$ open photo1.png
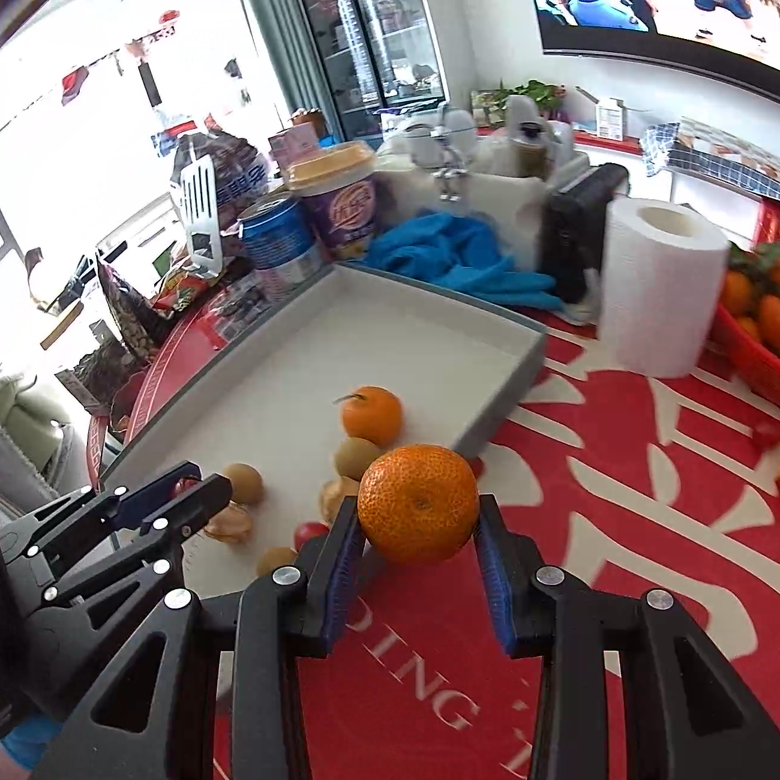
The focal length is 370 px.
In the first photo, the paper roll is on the right.
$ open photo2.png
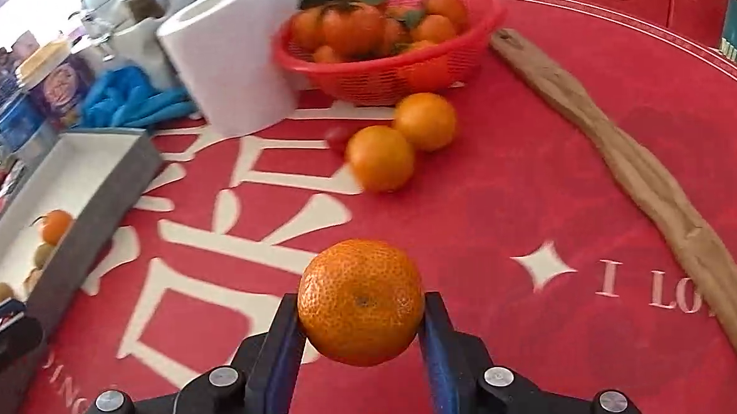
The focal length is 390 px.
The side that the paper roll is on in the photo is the left.
